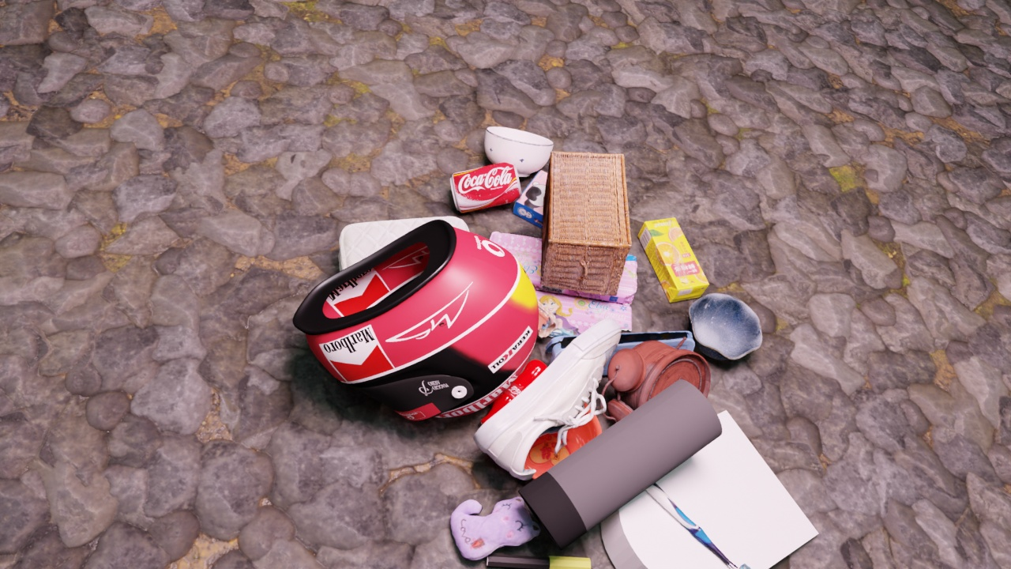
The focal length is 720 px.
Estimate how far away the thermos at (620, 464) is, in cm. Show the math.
Edge pixels: (538, 520), (710, 402)
Actual size parallel to the image plane ≈ 24.7 cm
Size in pixels = √((710 - 538)² + (520 - 402)²) = 209 px
Distance = focal length · actual size / size in pixels = 720 · 24.7 / 209 = 85.1 cm
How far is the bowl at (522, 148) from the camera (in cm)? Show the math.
Edge pixels: (484, 140), (547, 162)
Actual size parallel to the image plane ≈ 11.0 cm
Size in pixels = √((547 - 484)² + (162 - 140)²) = 67 px
Distance = focal length · actual size / size in pixels = 720 · 11.0 / 67 = 118.2 cm
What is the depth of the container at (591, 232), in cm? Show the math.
Edge pixels: (590, 152), (584, 293)
Actual size parallel to the image plane ≈ 20.7 cm
Size in pixels = √((590 - 584)² + (293 - 152)²) = 141 px
Distance = focal length · actual size / size in pixels = 720 · 20.7 / 141 = 105.7 cm
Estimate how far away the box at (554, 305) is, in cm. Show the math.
Edge pixels: (489, 239), (635, 258)
Actual size parallel to the image plane ≈ 22.0 cm
Size in pixels = √((635 - 489)² + (258 - 239)²) = 147 px
Distance = focal length · actual size / size in pixels = 720 · 22.0 / 147 = 107.8 cm
